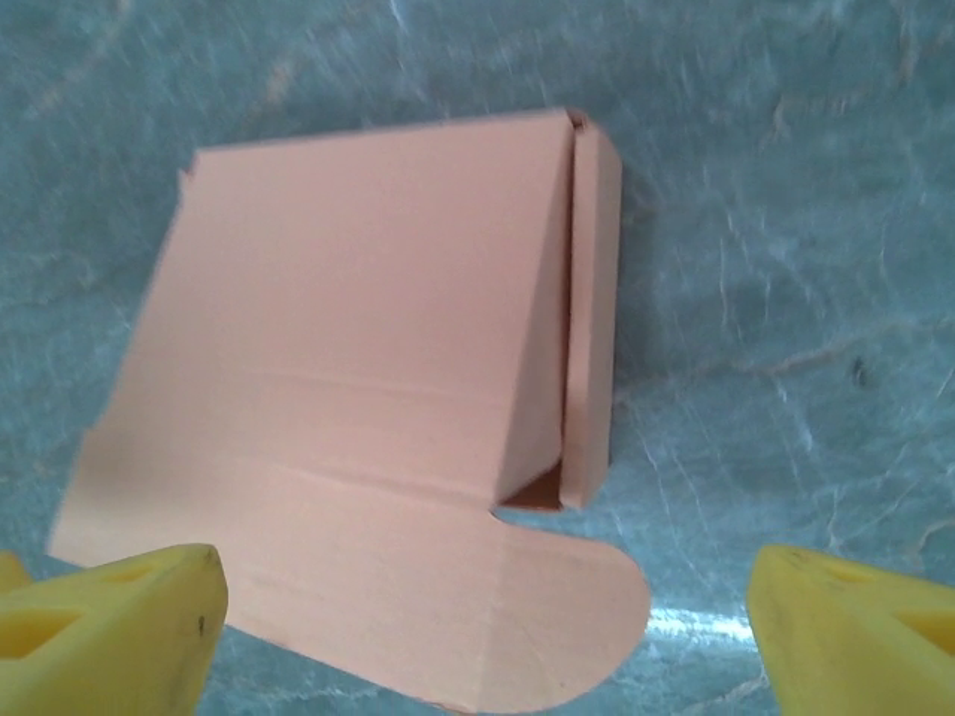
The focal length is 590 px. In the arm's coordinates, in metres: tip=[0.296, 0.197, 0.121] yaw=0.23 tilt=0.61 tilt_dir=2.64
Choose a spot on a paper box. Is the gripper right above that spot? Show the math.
Paper box: at (369, 361)
Where the gripper would land: (639, 444)
Gap right in the picture: about -0.055 m
Gap up in the picture: about 0.029 m
Picture right, in the arm's axes = (cos(yaw), sin(yaw)) = (cos(0.23), sin(0.23)) = (0.974, 0.228)
Picture up, in the arm's axes = (-sin(yaw), cos(yaw)) = (-0.228, 0.974)
Move = gap right * picture right + gap up * picture up = -0.055 * (0.974, 0.228) + 0.029 * (-0.228, 0.974) = (-0.060, 0.016) m
Target = tip + move = (0.296, 0.197) + (-0.060, 0.016) = (0.236, 0.213) m
Length of the move = sqrt((-0.060)^2 + 0.016^2) = 0.062 m
Lined up (within 0.02 m)? 0.062 >= 0.02, so no
